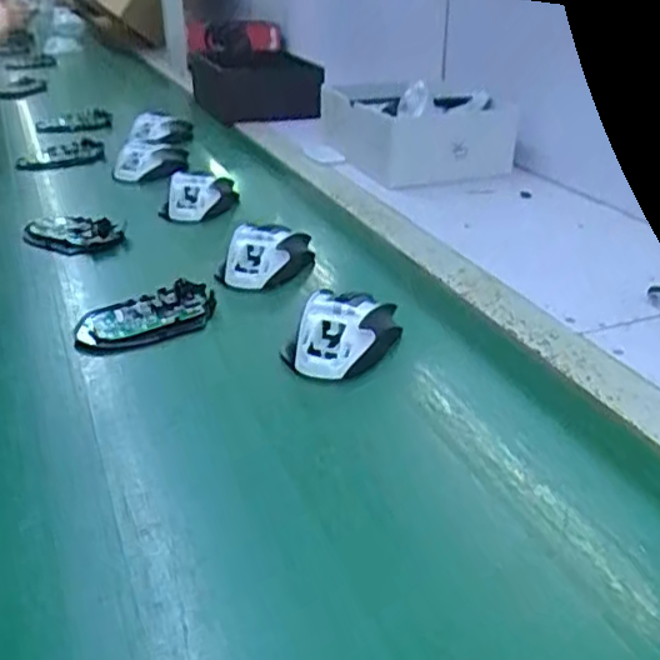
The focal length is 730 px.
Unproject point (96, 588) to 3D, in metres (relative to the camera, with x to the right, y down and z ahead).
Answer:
(-0.117, 0.130, 0.365)

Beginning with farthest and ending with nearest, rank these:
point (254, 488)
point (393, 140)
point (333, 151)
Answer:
point (333, 151) → point (393, 140) → point (254, 488)

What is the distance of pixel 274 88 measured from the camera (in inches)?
47.00

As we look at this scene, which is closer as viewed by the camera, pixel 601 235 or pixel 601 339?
pixel 601 339

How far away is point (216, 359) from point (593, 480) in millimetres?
281

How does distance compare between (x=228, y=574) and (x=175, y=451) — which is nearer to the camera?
(x=228, y=574)

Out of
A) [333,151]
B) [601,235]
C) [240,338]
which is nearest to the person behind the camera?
[240,338]

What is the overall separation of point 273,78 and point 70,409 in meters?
0.827

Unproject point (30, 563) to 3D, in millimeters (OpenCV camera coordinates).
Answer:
(-159, 123, 385)

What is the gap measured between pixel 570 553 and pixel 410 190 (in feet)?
1.988

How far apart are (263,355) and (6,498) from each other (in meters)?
0.210

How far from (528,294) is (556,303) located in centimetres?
2.7

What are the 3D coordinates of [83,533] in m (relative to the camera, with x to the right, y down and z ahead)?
(-0.135, 0.111, 0.397)

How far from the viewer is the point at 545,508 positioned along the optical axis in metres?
0.411

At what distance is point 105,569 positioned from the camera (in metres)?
0.374

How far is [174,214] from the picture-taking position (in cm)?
79.9

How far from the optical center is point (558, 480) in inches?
17.01

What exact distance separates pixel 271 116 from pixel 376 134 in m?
0.329

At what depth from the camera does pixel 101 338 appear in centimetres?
57.1

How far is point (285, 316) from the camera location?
622 millimetres

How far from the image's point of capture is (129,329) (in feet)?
1.899

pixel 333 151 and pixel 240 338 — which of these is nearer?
pixel 240 338

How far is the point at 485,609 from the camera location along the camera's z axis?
1.155ft
